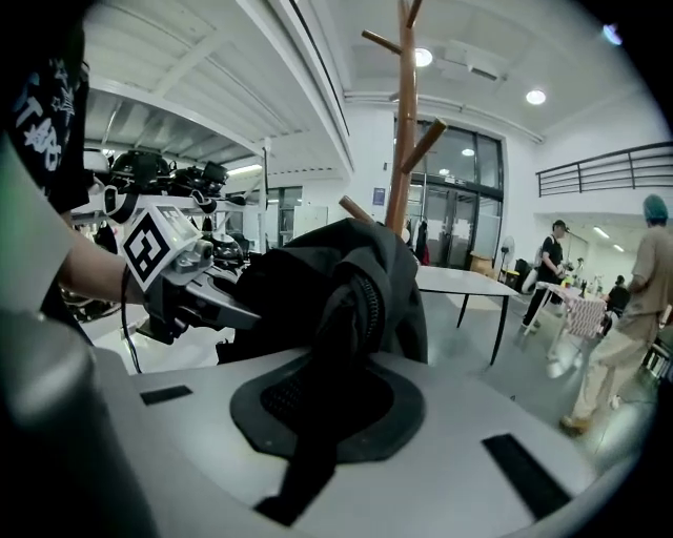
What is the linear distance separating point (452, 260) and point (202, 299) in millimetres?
5351

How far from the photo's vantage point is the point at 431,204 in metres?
3.929

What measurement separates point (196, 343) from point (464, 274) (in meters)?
2.241

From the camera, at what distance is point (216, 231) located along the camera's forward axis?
126.4 centimetres

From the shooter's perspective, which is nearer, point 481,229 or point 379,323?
point 379,323

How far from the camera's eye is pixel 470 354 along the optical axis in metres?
1.203

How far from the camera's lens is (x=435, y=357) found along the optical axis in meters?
1.233

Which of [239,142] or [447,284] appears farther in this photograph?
[447,284]

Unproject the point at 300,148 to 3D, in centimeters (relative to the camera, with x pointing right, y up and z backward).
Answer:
(-74.9, 240.7, -275.4)

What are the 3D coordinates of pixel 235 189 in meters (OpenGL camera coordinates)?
(-3.221, 2.435, -4.220)

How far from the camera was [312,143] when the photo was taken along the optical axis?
2456 mm

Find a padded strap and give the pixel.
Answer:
[342, 337]

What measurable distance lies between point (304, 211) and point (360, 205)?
4.956 ft

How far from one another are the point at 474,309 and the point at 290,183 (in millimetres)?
5397

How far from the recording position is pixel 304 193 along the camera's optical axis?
440.2 centimetres

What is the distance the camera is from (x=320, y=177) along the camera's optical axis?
412.0 cm

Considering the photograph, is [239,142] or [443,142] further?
[443,142]

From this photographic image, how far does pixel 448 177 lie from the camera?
140.52 inches
